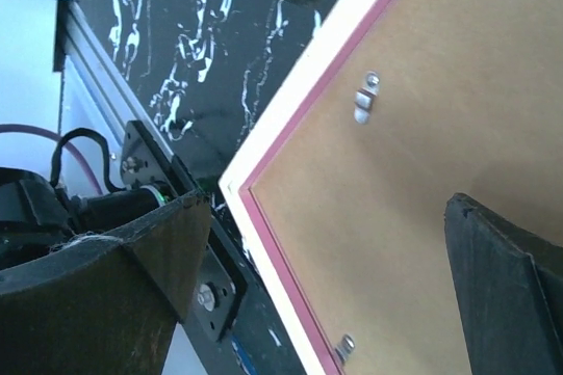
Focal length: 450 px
[request] How close are the fingertips to the metal clip at (366, 92), distance-wise? (Unit: inches) Format: JSON
[reply] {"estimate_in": 2.4}
